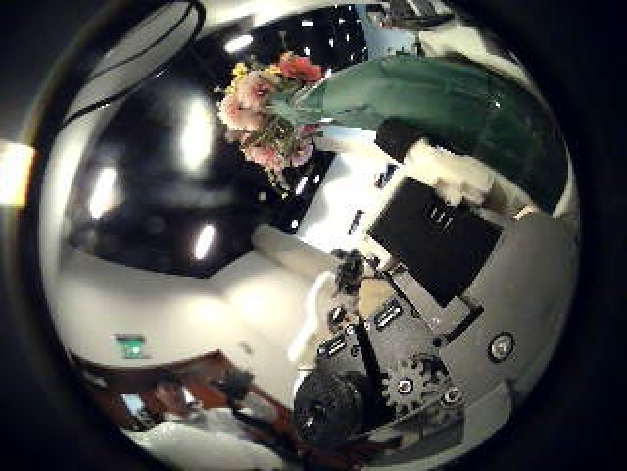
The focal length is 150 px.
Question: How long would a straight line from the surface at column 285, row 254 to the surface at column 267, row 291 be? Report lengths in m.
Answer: 0.92

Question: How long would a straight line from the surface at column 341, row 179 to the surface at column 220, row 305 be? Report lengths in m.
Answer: 5.03

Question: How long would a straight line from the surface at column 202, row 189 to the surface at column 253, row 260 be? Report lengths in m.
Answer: 1.93

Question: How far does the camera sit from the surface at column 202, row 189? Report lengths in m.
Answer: 2.20

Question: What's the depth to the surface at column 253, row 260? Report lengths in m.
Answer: 3.39

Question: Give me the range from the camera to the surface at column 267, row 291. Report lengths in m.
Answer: 2.62

